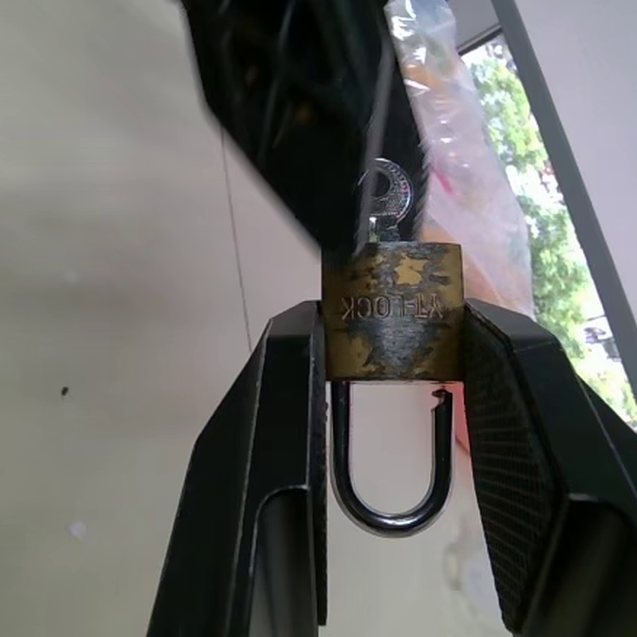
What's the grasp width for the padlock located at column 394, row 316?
2.3 cm
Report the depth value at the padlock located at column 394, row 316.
9.5 cm
